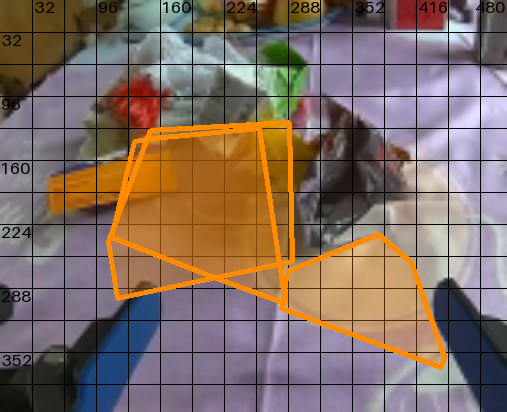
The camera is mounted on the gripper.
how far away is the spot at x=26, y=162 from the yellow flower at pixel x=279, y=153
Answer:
33 centimeters
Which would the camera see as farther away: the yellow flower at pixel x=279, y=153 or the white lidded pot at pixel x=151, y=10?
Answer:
the white lidded pot
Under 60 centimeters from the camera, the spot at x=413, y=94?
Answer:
yep
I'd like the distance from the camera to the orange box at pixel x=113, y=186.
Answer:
24 centimeters
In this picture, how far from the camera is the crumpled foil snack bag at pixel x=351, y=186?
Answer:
18 centimeters
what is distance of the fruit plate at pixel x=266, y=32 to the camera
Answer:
42 centimeters
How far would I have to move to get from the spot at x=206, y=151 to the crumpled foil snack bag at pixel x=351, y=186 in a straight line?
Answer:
15 centimeters
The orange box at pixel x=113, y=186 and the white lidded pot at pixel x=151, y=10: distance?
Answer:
47 centimeters
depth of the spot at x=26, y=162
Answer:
35 centimeters
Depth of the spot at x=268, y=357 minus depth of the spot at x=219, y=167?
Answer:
-11 centimeters
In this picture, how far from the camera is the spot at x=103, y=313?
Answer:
20 centimeters
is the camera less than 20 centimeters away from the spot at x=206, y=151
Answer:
nope
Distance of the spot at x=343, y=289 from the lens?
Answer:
18 centimeters
